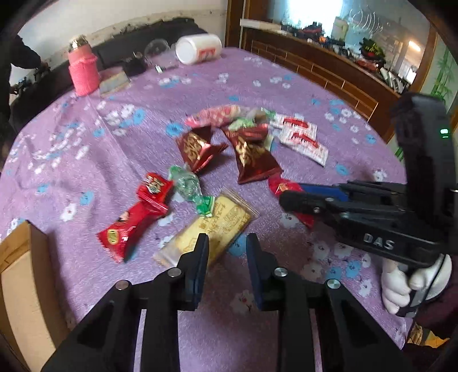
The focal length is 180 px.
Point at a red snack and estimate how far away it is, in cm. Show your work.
Position in the image: (194, 146)
Edge pixels: (183, 159), (211, 135)
Size in pixels = sqrt((211 - 183)^2 + (159 - 135)^2) = 37 px
Actual size: about 4.0 cm
Depth = focal length * actual size / size in pixels = 180 * 4.0 / 37 = 19.5 cm
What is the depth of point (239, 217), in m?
0.15
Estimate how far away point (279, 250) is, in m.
0.15
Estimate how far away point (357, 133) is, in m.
0.27
